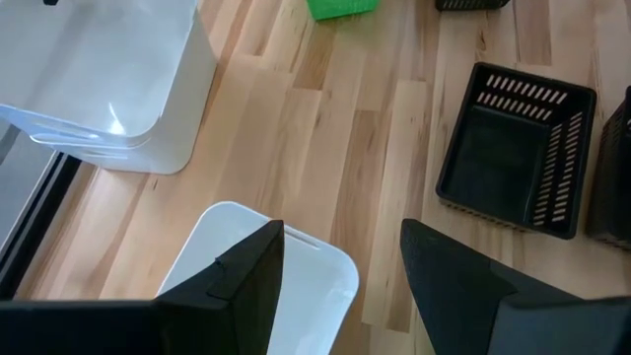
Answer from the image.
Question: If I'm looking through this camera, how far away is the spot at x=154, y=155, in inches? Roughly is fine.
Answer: 13

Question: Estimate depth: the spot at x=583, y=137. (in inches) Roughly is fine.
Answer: 11

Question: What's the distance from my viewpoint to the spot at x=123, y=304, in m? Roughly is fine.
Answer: 0.03

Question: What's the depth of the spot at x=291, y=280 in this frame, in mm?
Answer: 313

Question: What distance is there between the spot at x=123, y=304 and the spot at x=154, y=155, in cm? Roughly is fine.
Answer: 33

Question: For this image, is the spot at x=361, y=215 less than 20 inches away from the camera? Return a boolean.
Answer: true

